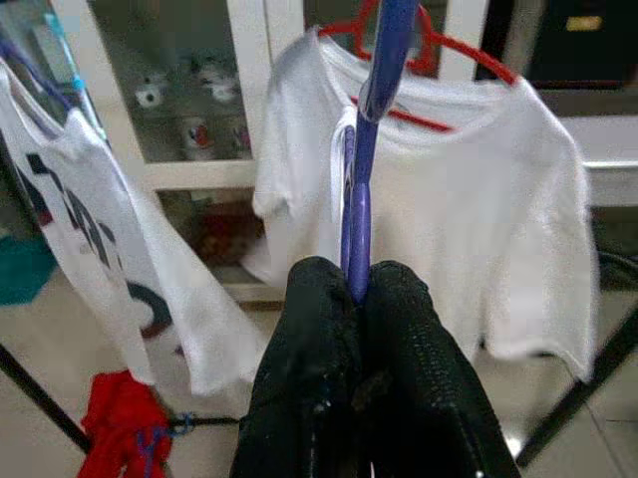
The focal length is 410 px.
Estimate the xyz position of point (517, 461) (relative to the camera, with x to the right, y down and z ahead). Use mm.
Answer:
(362, 420, 736)

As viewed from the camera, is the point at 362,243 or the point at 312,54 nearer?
the point at 362,243

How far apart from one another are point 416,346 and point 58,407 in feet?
2.763

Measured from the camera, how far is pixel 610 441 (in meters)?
0.763

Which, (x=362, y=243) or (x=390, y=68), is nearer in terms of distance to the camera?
(x=390, y=68)

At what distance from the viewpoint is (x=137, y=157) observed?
2.613 feet

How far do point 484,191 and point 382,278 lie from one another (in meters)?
0.262

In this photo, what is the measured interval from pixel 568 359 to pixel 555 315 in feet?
0.143

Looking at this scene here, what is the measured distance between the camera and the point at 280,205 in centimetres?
51.3

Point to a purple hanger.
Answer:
(367, 150)

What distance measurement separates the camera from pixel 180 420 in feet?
2.726

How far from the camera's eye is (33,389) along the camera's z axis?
64.3cm

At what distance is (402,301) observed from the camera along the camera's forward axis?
74 millimetres

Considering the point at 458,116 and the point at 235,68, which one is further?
the point at 235,68

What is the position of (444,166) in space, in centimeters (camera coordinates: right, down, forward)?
(9.9, -5.3, 32.2)

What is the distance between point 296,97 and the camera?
0.399 m

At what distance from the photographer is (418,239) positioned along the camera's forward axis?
0.377m
